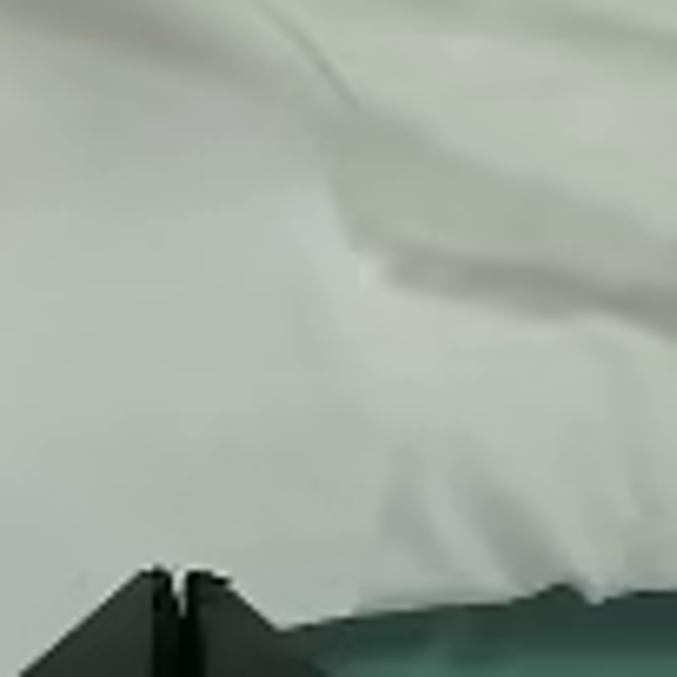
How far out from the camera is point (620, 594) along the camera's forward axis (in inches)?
15.39

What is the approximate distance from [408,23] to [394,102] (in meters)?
0.017

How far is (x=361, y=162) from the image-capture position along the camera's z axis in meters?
0.329

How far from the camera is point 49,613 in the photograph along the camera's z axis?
29.1 centimetres

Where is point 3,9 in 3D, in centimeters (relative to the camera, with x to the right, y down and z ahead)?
(-5.8, -5.7, 27.6)

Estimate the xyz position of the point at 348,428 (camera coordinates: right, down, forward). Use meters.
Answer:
(0.002, 0.019, 0.333)

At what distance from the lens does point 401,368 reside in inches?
13.43

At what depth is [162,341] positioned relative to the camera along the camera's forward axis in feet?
0.992

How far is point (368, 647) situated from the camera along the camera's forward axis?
34.1 cm

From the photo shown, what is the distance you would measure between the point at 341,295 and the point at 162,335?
44 mm

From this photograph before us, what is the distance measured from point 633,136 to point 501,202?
4.5 centimetres

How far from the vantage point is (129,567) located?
0.302 meters

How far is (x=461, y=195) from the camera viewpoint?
0.348 meters

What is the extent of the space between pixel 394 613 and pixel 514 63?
4.83 inches

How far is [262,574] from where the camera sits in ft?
1.053

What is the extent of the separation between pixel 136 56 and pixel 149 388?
0.062m

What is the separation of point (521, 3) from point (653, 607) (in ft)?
0.496

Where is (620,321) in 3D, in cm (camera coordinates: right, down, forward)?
(6.6, -0.4, 38.4)

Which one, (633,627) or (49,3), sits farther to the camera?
(633,627)
